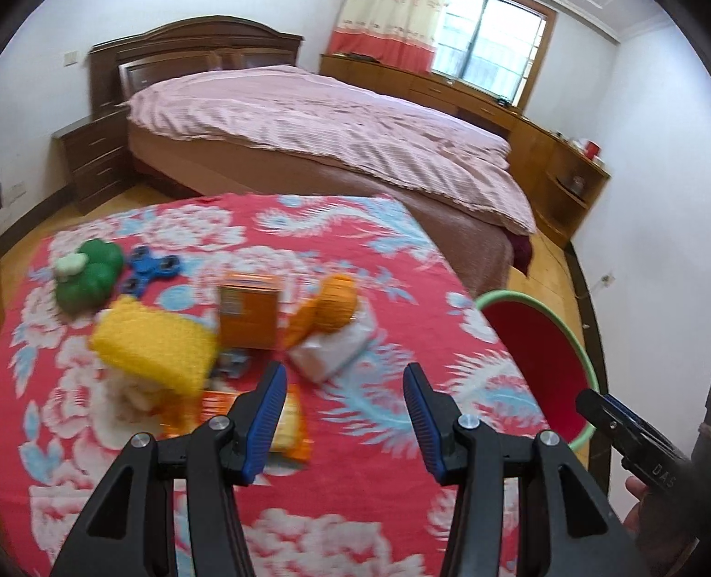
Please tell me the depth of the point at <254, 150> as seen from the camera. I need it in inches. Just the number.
31.4
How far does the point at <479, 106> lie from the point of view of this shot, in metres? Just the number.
2.241
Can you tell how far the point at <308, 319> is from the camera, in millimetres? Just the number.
195
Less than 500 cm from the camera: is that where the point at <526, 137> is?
Yep
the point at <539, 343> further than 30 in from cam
Nope
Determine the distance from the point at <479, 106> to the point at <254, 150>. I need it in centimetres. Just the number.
255.9
